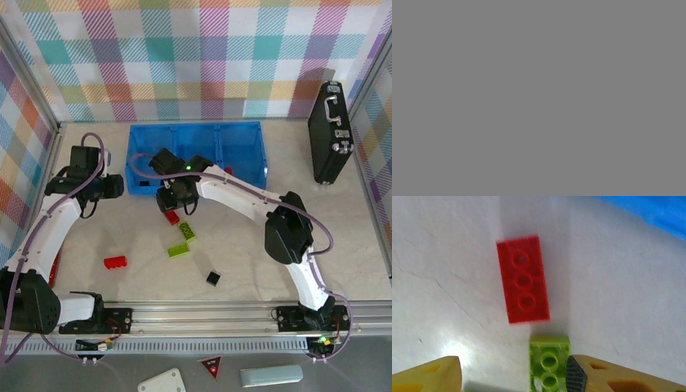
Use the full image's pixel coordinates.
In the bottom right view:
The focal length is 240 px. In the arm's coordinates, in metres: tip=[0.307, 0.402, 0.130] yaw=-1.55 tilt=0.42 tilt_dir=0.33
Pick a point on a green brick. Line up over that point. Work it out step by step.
Green brick: at (549, 384)
Spot straight below the gripper: (529, 315)
Offset right in the image ~ 0.015 m
Offset up in the image ~ -0.054 m
Image right, in the arm's axes = (cos(yaw), sin(yaw)) = (cos(-1.55), sin(-1.55)) = (0.021, -1.000)
Image up, in the arm's axes = (-sin(yaw), cos(yaw)) = (1.000, 0.021)
Move = offset right * image right + offset up * image up = 0.015 * (0.021, -1.000) + (-0.054) * (1.000, 0.021) = (-0.054, -0.016) m
Target = tip + move = (0.307, 0.402) + (-0.054, -0.016) = (0.253, 0.386) m
Length of the move = sqrt((-0.054)**2 + (-0.016)**2) = 0.056 m
Already lined up (within 0.02 m)? 0.056 >= 0.02, so no
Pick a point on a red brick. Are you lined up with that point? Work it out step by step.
Red brick: at (523, 279)
Spot straight below the gripper: (529, 315)
Offset right in the image ~ -0.004 m
Offset up in the image ~ 0.027 m
Image right, in the arm's axes = (cos(yaw), sin(yaw)) = (cos(-1.55), sin(-1.55)) = (0.021, -1.000)
Image up, in the arm's axes = (-sin(yaw), cos(yaw)) = (1.000, 0.021)
Move = offset right * image right + offset up * image up = -0.004 * (0.021, -1.000) + 0.027 * (1.000, 0.021) = (0.027, 0.005) m
Target = tip + move = (0.307, 0.402) + (0.027, 0.005) = (0.334, 0.407) m
Length of the move = sqrt(0.027**2 + 0.005**2) = 0.027 m
Lined up (within 0.02 m)? 0.027 >= 0.02, so no
